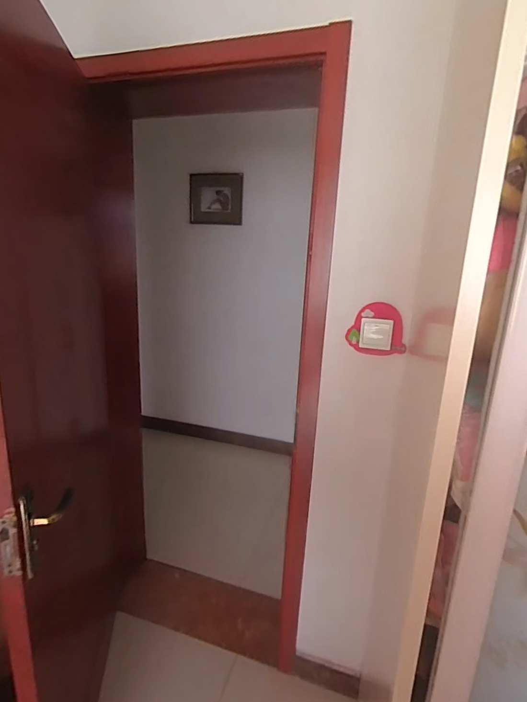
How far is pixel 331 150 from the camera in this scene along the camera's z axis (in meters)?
1.029

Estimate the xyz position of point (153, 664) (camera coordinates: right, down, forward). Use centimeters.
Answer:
(-43.8, 124.4, 147.3)

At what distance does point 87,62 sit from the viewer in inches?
43.79

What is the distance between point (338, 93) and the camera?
99.5 cm

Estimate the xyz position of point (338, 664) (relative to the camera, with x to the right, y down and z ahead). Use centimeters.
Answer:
(28.2, 117.3, 138.8)

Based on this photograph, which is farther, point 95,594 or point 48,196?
point 95,594

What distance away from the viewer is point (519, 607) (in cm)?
54.2

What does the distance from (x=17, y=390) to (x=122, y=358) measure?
0.889 metres

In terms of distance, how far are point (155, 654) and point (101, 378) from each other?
1.140 meters

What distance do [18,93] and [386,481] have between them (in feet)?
4.769

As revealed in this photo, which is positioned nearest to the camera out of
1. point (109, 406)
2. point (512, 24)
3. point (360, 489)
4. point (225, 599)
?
point (512, 24)

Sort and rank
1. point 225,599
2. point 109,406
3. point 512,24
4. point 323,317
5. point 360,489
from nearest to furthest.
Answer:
1. point 512,24
2. point 323,317
3. point 360,489
4. point 109,406
5. point 225,599

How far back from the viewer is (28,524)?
736 millimetres

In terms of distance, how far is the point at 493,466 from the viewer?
50.8 centimetres

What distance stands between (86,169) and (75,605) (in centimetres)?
151.6

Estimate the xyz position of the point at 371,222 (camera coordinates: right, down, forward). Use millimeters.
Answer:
(300, -358, 1038)

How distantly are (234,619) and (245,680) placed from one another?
0.250 meters

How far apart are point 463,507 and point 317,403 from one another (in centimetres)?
65.6

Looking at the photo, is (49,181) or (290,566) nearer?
(49,181)

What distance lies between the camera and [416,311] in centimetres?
103.5

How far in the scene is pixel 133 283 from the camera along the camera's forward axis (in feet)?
5.330

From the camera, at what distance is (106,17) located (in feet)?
3.532

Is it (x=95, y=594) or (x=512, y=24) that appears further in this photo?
(x=95, y=594)
